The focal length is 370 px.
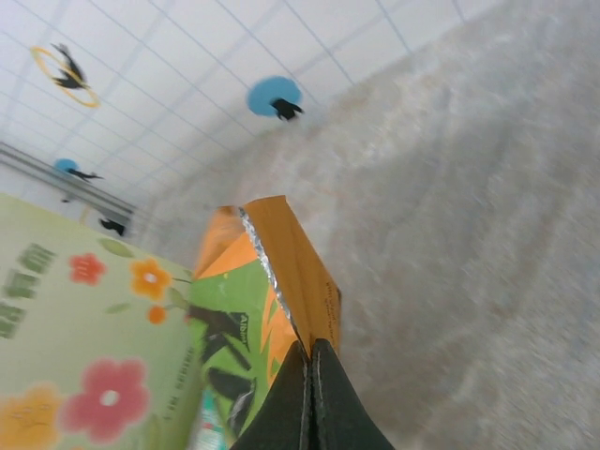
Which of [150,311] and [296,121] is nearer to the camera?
[150,311]

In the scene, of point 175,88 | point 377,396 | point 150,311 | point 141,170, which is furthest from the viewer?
point 141,170

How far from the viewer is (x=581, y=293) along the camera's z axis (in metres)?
0.185

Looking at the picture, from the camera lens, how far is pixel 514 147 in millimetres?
248

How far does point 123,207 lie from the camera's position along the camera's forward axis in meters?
0.888

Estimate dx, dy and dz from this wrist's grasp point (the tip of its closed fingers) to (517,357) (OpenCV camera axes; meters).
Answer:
(0.111, 0.035, 0.098)

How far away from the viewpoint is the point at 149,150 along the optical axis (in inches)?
26.57

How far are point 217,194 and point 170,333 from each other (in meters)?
0.263

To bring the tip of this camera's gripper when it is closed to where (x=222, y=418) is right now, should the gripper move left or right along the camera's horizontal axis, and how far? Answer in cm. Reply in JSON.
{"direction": "left", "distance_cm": 6.5}

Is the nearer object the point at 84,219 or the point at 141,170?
the point at 141,170

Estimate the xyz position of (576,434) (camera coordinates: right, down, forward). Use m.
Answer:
(0.123, 0.094, 0.164)

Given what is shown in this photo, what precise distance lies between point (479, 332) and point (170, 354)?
0.266m

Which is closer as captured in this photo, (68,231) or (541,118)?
(541,118)

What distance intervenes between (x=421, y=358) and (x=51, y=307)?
0.267m

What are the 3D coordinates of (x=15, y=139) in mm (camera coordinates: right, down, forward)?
(-571, -171, 718)

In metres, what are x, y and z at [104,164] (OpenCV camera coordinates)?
(-0.407, -0.125, 0.745)

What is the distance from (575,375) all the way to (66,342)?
1.071ft

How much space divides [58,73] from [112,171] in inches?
10.09

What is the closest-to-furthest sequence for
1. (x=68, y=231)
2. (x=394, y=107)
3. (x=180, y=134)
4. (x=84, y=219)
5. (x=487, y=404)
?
(x=487, y=404), (x=68, y=231), (x=394, y=107), (x=180, y=134), (x=84, y=219)

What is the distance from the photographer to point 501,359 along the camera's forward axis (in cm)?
19.7

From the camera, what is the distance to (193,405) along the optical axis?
357 millimetres

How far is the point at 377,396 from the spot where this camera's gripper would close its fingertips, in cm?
16.8

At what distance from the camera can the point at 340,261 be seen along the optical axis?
1.033 feet

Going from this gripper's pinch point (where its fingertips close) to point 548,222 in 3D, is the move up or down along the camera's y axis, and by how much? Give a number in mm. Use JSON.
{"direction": "up", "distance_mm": 36}

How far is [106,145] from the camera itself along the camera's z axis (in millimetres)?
684

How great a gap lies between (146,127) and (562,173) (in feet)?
1.941

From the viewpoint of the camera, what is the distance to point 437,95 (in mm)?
322
